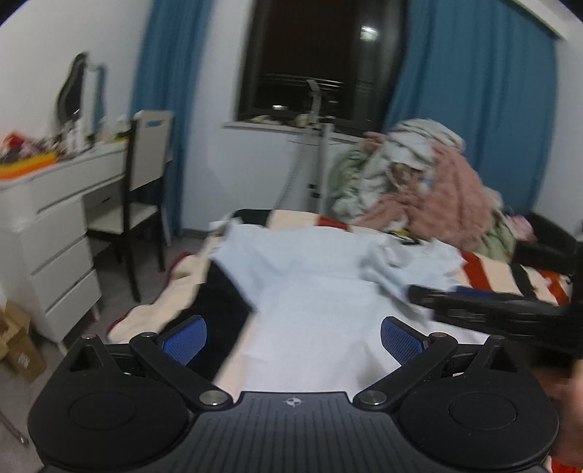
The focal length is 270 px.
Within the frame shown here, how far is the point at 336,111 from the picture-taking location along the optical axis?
1.68 meters

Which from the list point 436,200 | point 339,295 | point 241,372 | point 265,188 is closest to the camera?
point 241,372

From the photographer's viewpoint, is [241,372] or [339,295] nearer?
[241,372]

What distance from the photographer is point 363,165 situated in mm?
1416

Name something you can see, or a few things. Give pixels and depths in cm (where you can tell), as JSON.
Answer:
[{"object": "chair", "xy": [146, 171], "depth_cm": 114.6}, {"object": "white table", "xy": [47, 204]}, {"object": "dark window", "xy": [317, 62]}, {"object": "bed", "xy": [510, 271], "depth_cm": 66.6}, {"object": "light blue shirt", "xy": [321, 291], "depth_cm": 47.3}]

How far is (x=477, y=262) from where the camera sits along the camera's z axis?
26.90 inches

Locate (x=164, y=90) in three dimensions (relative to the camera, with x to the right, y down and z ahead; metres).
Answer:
(-0.891, -1.128, 1.451)

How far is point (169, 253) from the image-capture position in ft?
5.61

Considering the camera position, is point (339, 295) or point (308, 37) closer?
point (339, 295)

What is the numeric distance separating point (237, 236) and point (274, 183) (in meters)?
1.37

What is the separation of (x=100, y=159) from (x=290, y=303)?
1.13 m

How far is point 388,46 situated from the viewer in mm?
1419

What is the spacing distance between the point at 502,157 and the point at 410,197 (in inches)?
42.63

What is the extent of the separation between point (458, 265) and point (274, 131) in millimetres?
1458

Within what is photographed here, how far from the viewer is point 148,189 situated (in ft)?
5.08

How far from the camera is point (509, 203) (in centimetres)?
166.5

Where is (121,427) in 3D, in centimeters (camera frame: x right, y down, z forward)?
(-4.0, 3.8, 4.4)

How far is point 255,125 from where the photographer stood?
64.32 inches
